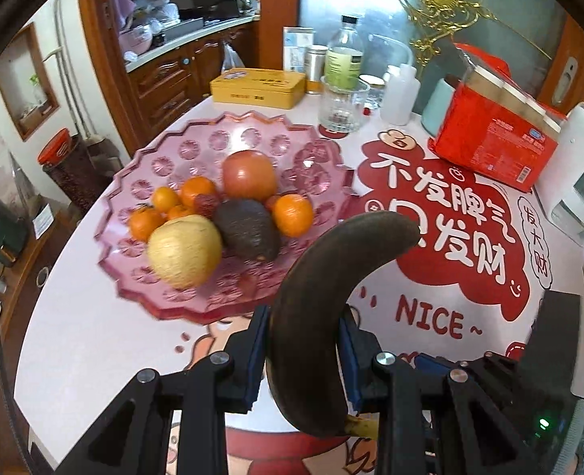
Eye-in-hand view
Prompt: What distance is the avocado at <247, 228> from the camera at? [cm] Leave out the unit.
Response: 22

Prompt: Report the point-to-point distance between the avocado at <247, 228> and the yellow pear at <185, 250>. [cm] Leave out the unit.
Response: 6

Prompt: Okay, how far behind the yellow pear at <185, 250> does the red apple at <249, 174> sit? [cm] Leave out the unit.
Response: 7

Prompt: The spot at <103, 169>: less than 50 centimetres from camera?
Response: no

Prompt: dist the red apple at <249, 174> to the pink fruit plate at <147, 170>? [cm] Leave out the unit.
Response: 14

Prompt: Say the depth of the red box at <497, 137>. [cm] Leave out the unit.
Response: 29

Prompt: What's the distance to the yellow tin at <259, 87> from the camera position? [cm] Leave out the unit.
Response: 41

Prompt: How far back from the lens is the spot at <251, 48>? [cm] Leave out the unit.
Response: 156

